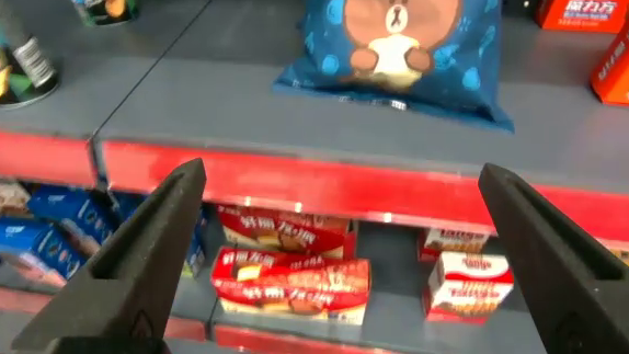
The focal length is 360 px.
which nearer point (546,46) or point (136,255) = Point (136,255).
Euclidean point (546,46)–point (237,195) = 0.344 m.
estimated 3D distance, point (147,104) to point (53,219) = 0.412 m.
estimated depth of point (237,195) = 0.283 m.
